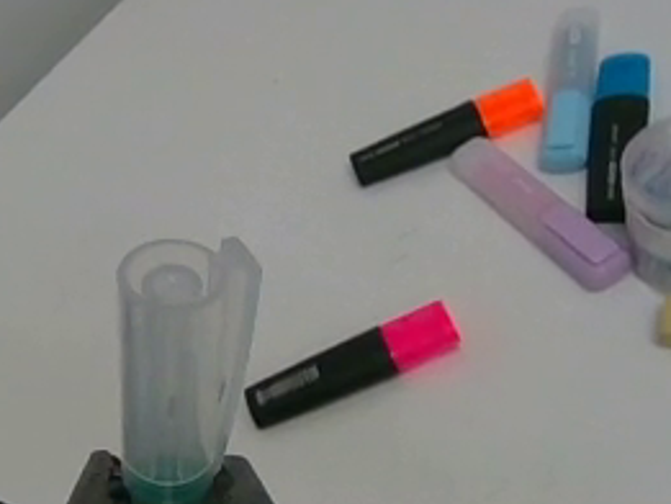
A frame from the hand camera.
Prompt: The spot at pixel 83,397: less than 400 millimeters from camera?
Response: No

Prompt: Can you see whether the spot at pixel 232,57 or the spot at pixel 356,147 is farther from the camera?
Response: The spot at pixel 232,57

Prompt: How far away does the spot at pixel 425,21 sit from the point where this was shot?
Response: Around 661 millimeters

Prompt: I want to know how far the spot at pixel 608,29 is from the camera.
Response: Around 609 millimeters

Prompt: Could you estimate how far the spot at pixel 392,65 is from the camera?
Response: Around 641 millimeters

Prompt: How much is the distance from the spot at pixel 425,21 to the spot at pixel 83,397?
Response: Around 320 millimeters

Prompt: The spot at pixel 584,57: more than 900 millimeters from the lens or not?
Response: No

